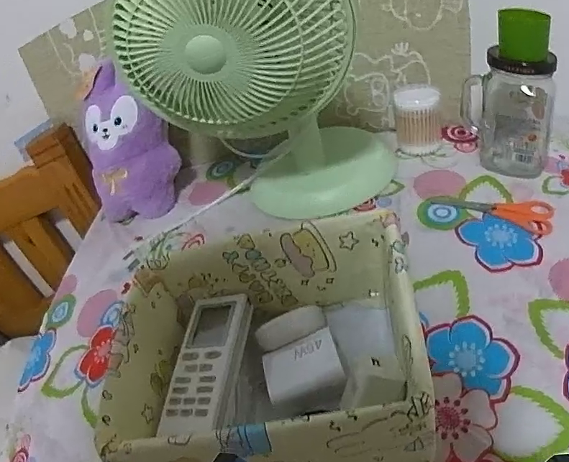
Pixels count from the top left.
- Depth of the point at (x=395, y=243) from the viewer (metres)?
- 0.273 metres
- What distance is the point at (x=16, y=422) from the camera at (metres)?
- 0.389 metres
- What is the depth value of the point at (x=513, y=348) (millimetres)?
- 291 millimetres
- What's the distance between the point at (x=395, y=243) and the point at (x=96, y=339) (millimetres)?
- 336 millimetres
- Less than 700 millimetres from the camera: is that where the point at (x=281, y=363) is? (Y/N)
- Y
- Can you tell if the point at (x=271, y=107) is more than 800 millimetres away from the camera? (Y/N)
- N
